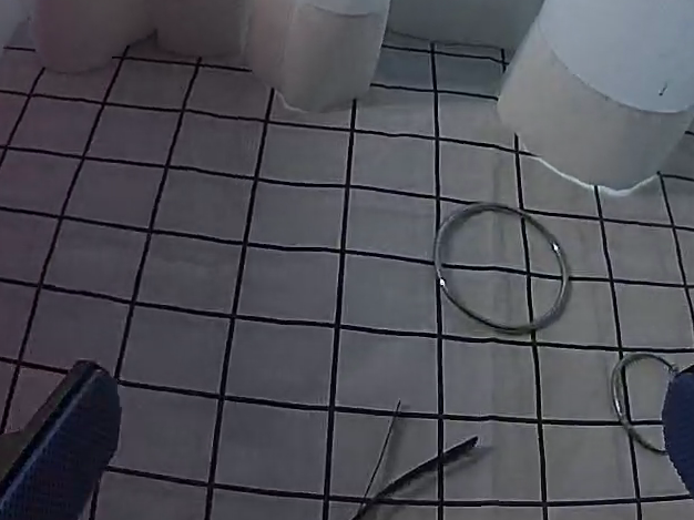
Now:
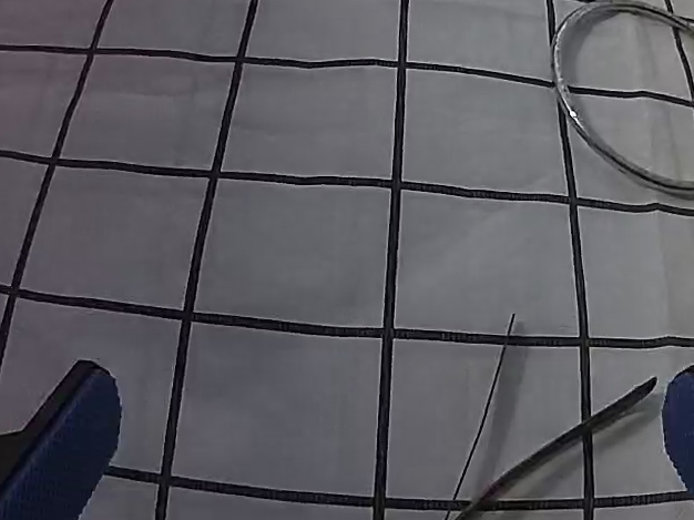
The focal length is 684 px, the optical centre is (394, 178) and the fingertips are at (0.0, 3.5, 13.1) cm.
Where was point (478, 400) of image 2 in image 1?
[379, 444]
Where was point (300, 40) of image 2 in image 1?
[280, 232]
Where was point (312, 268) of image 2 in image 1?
[288, 372]
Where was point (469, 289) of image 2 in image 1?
[377, 386]
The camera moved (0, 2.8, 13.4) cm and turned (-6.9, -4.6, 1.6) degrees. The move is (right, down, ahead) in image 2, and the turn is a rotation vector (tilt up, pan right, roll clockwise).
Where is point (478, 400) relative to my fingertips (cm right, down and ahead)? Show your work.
Same point in image 1: (379, 444)
Lens distortion: too large to triangulate
Depth ≈ 14.9 cm
Right of the camera ≈ 1.9 cm
Down from the camera ≈ 5.0 cm
Offset = (right, down, depth) - fingertips = (1.9, 5.0, 14.9) - (0.0, 3.5, 13.1) = (1.9, 1.5, 1.8) cm
Would closing now pinch that exact spot? no
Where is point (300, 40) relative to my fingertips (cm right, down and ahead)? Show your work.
Same point in image 1: (280, 232)
Lens distortion: small
Without the rotation = (280, 232) rotated by (6.9, 4.6, -1.6) degrees = (336, 152)
Disparity in y = 152 - 40 = 112 px
Pixels from centre = 152 - 178 = -26 px
Depth = (focal length * move down - pixels from centre * move ahead) / disparity = (684 * 2.8 - (-26) * 13.4) / 112 = (1915.2 - (-348.4)) / 112 = 2263.6 / 112 = 20.2 cm
Right of the camera = (x - centre x) * depth / focal length = (300 - 394) * 20.2 / 684 = -2.8 cm
Down from the camera = (y - centre y) * depth / focal length = (40 - 178) * 20.2 / 684 = -4.1 cm
Offset = (right, down, depth) - fingertips = (-2.8, -4.1, 20.2) - (0.0, 3.5, 13.1) = (-2.8, -7.6, 7.1) cm
Would closing now pinch that exact spot? no
